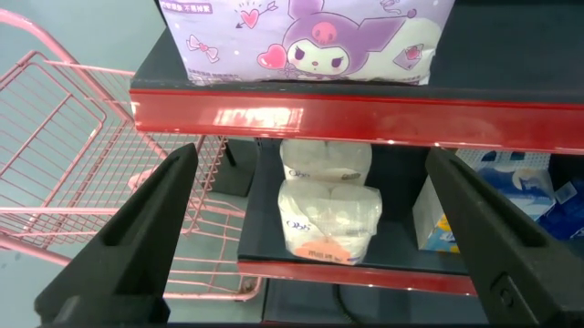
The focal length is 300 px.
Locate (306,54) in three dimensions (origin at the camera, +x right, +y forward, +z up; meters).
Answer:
(0.011, 0.208, 0.080)

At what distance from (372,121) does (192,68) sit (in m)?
0.151

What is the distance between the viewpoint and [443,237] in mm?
531

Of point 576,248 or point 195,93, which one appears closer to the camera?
point 195,93

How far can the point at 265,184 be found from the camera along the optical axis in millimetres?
674

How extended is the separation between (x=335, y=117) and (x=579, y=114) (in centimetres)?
18.4

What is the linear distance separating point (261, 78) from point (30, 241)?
63.0cm

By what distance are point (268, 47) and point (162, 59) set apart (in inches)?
4.88

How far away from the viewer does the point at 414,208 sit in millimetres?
629

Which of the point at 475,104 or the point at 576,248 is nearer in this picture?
the point at 475,104

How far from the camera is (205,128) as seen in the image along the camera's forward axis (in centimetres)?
26.4

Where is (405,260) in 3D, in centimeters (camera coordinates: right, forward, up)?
(22.3, 57.6, -18.0)

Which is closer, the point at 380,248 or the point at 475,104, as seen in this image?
the point at 475,104

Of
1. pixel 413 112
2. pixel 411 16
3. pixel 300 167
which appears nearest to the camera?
pixel 411 16

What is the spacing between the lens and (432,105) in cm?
23.6

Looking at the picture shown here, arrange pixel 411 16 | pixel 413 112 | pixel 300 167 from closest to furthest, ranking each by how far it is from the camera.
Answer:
pixel 411 16
pixel 413 112
pixel 300 167

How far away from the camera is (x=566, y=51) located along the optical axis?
0.253 metres

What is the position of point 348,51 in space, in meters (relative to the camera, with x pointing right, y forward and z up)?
(0.039, 0.205, 0.080)

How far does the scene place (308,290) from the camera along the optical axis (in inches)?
38.71

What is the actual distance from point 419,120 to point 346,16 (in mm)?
106

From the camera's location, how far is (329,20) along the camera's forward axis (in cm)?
18.6

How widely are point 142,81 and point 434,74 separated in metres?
0.250

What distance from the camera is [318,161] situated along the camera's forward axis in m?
0.516
